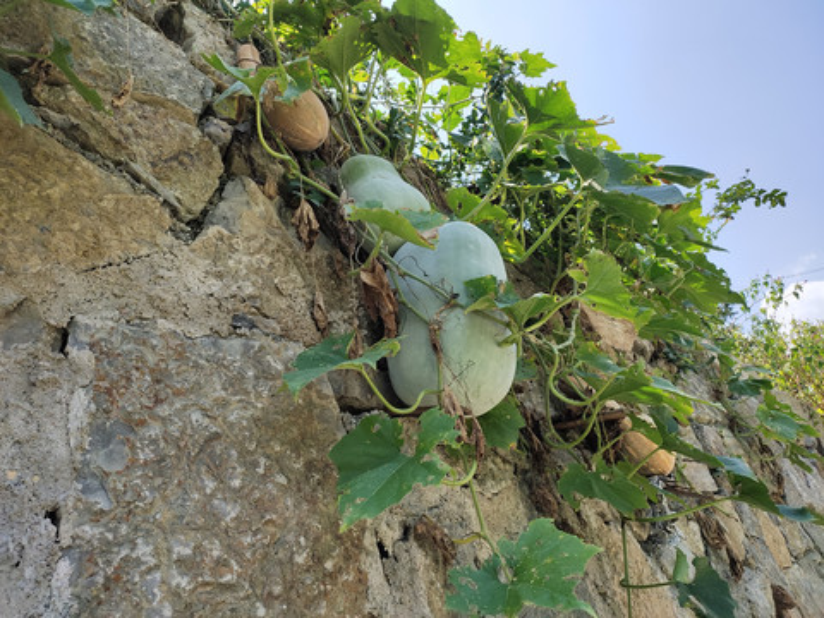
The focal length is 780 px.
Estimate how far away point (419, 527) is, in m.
1.206
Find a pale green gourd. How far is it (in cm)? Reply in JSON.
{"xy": [457, 328], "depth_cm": 124.1}
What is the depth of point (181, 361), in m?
1.064
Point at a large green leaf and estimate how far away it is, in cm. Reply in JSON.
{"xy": [387, 462], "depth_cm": 107.4}
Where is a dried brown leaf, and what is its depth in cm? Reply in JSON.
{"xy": [380, 297], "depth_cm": 125.7}
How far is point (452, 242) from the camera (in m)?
1.326
